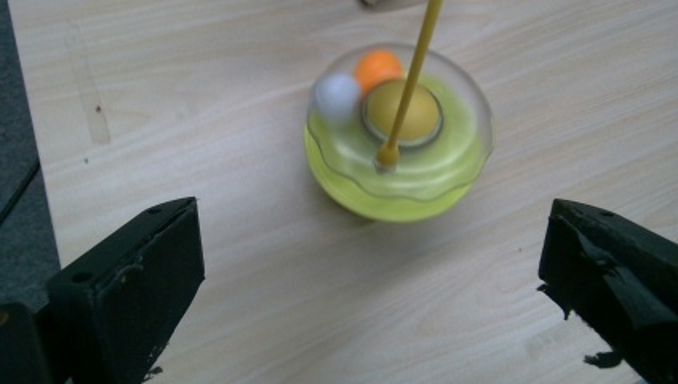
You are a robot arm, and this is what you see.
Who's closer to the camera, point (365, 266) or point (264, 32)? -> Point (365, 266).
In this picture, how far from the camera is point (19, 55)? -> 20.5 cm.
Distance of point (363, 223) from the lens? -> 19.8 cm.
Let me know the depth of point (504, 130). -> 22.6 cm.
